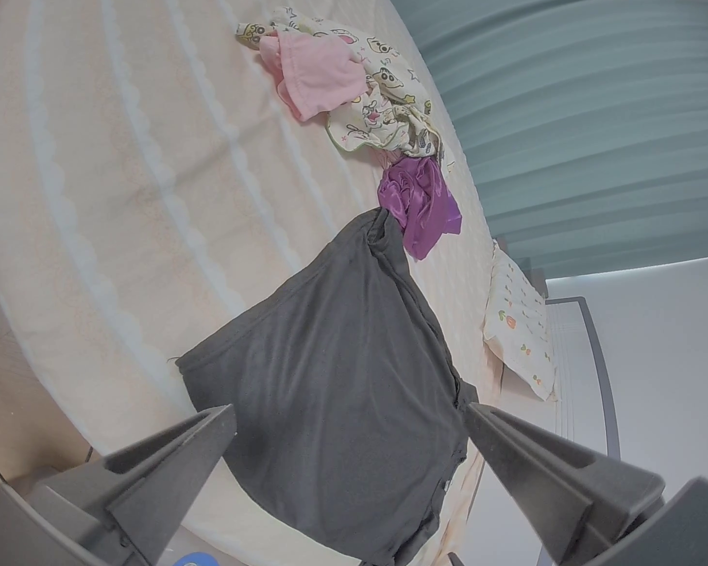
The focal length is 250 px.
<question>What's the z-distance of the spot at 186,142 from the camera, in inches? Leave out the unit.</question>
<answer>6.7</answer>
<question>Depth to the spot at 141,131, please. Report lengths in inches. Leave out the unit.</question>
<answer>5.5</answer>
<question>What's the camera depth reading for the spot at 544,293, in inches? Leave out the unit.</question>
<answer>47.8</answer>
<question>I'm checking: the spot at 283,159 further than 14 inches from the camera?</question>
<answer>no</answer>
